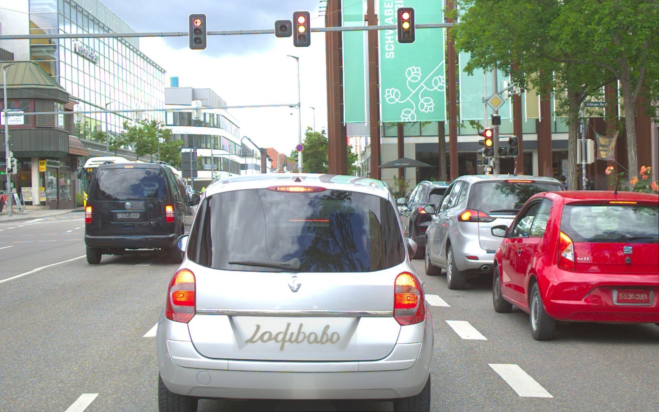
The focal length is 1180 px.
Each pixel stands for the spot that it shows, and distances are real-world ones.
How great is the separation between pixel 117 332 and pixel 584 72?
17517 millimetres

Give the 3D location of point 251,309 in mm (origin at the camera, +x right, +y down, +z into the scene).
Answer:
(-431, 604, 6667)

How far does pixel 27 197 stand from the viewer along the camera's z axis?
6947 centimetres

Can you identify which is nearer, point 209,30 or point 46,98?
point 209,30

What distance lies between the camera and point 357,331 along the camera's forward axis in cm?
672

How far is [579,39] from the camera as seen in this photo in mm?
21817

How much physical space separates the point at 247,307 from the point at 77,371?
10.3 feet

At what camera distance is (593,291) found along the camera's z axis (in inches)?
431

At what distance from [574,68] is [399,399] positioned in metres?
20.8

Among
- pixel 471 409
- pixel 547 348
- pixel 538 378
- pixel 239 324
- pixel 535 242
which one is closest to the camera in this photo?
pixel 239 324

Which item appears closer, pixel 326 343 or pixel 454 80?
pixel 326 343

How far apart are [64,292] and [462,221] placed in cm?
569

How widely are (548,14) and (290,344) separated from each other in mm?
17640

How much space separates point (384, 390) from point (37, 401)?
9.31 feet

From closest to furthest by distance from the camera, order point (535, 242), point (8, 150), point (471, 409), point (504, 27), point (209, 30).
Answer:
point (471, 409) → point (535, 242) → point (504, 27) → point (209, 30) → point (8, 150)

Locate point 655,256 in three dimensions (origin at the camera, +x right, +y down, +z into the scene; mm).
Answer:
(3067, 508, 10997)

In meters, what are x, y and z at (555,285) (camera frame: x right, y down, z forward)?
(2.15, 0.79, 11.08)

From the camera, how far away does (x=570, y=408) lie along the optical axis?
8.14 metres

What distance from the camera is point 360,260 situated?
6679 millimetres

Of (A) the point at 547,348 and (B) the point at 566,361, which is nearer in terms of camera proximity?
(B) the point at 566,361

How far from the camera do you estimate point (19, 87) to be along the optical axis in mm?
71962

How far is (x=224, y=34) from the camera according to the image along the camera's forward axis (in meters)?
34.8

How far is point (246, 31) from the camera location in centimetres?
3468
